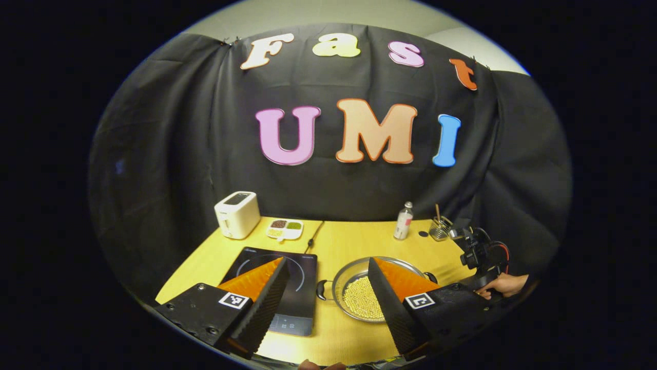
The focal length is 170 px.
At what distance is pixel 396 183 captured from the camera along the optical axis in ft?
2.375

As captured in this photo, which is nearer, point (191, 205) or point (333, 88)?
point (333, 88)

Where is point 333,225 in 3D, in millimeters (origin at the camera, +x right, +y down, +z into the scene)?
(19, 196, 769)

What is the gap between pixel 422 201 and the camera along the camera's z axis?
75.5cm

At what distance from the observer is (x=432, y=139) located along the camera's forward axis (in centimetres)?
62.7

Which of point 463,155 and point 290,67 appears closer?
point 290,67

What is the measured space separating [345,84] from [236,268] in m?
0.881

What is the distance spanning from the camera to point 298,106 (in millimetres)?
624

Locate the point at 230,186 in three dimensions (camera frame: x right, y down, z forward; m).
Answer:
(-0.548, -0.015, 0.789)

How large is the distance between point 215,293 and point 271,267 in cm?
6.6

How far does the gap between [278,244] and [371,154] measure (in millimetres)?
572

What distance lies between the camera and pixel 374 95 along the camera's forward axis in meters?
0.580

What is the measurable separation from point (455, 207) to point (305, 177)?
0.863 metres

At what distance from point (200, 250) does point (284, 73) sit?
93.5cm

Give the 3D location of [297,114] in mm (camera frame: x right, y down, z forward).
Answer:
(-137, -364, 628)

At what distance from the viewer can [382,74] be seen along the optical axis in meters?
0.533

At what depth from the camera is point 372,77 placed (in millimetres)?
547

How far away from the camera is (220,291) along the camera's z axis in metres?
0.065

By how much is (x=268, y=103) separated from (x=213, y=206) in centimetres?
72.0

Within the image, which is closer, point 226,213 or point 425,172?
point 226,213

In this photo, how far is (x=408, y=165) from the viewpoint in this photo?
0.686 meters
